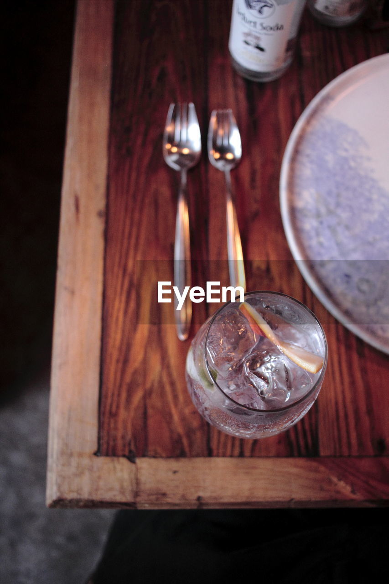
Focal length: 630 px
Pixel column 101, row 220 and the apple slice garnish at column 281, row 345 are 18.1 centimeters apart.
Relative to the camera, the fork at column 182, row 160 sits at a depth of 48.4 centimeters.
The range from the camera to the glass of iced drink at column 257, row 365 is 41.1 centimeters.
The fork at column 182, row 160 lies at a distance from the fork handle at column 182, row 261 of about 7.9 centimeters.
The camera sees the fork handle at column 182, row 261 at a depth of 47.1 centimeters.
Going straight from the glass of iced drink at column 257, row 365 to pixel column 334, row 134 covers 19.1 centimeters.
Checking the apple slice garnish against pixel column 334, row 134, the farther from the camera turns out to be pixel column 334, row 134.
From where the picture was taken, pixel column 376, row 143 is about 47.0 centimeters away.
